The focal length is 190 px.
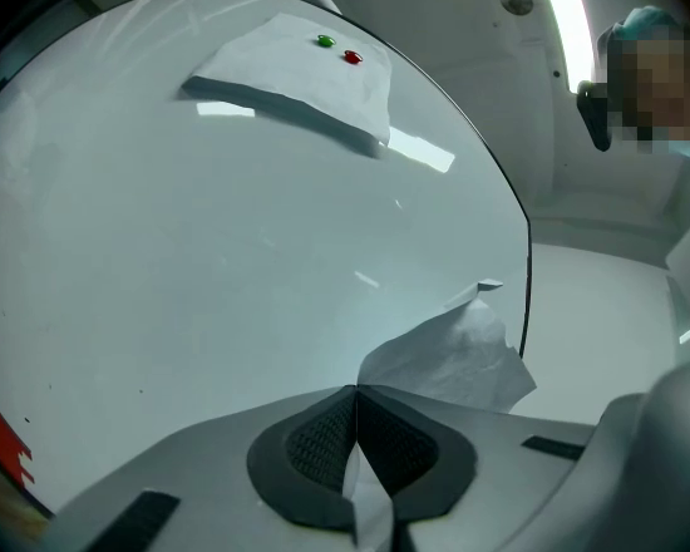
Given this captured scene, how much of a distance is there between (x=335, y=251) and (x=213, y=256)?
7.9cm

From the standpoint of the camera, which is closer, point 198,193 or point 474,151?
point 198,193

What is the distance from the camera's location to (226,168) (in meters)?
0.111

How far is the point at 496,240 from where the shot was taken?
10.53 inches

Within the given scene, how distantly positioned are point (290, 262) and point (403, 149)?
18.4 centimetres

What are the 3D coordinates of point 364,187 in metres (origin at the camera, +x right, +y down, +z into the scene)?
(0.016, -0.077, 0.157)

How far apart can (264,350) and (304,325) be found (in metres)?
0.029

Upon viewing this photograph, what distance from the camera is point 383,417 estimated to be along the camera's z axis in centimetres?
7.3

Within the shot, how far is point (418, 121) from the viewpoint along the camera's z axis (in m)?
0.224

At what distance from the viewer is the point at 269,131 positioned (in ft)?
0.419

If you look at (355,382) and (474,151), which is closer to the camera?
(355,382)

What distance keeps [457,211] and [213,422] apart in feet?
1.039

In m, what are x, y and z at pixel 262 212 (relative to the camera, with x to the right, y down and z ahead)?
(-0.054, -0.042, 0.118)

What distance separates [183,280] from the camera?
0.091m

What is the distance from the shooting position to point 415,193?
0.611 feet

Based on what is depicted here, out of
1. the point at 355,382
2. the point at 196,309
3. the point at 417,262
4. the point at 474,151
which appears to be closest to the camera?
the point at 196,309

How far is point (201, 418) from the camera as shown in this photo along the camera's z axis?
3.12 inches

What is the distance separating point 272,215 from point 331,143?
0.293 ft

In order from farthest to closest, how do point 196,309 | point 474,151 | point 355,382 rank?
point 474,151, point 355,382, point 196,309

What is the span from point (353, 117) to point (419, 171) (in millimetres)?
94

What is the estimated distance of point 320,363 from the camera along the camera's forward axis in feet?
0.384

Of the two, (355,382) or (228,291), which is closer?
(228,291)

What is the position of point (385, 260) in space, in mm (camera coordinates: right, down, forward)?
(34, -13, 154)
